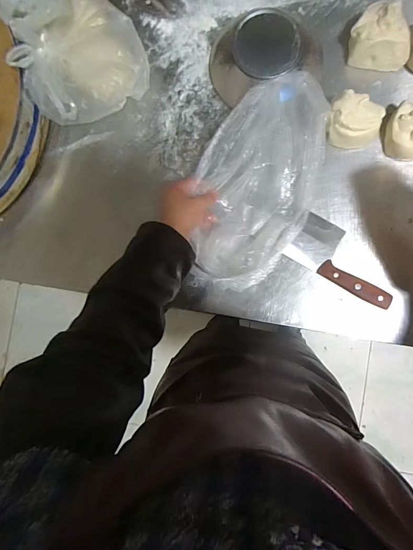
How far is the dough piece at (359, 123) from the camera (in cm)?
53.3
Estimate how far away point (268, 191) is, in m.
0.49
